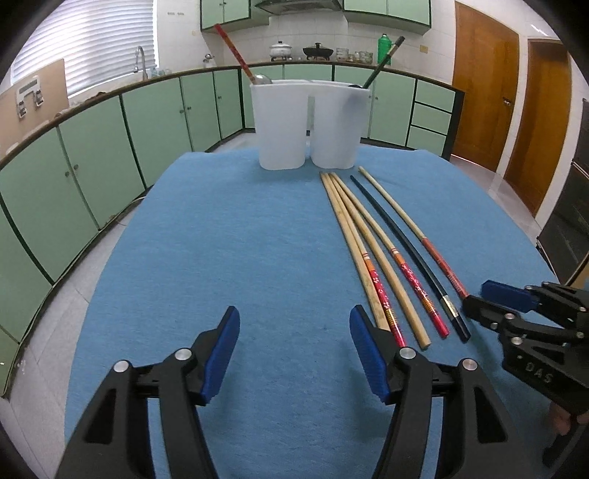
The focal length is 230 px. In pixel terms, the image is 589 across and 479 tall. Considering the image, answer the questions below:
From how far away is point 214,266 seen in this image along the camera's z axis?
179mm

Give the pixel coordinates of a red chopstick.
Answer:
[234, 50]

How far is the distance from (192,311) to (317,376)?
3.85 inches

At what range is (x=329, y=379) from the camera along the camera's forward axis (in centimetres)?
11.6

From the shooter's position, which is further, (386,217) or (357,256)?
(386,217)

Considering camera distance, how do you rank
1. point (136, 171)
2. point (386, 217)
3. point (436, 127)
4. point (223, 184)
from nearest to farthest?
point (386, 217)
point (223, 184)
point (136, 171)
point (436, 127)

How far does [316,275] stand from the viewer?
17.3cm

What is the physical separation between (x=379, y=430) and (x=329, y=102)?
1.032 ft

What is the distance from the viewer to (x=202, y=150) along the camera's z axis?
1.650m

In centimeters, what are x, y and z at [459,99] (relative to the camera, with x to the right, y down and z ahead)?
(145.0, -131.8, 122.0)

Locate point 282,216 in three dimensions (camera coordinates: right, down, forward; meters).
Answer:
(-0.012, -0.035, 0.226)

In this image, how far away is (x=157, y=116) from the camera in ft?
3.568

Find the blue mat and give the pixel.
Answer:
[228,236]

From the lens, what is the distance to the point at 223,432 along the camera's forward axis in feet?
0.298

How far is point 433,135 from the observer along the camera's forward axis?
5.168 ft

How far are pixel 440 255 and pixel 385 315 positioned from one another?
9.8cm

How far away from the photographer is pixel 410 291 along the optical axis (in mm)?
159

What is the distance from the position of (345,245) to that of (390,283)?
0.174 ft
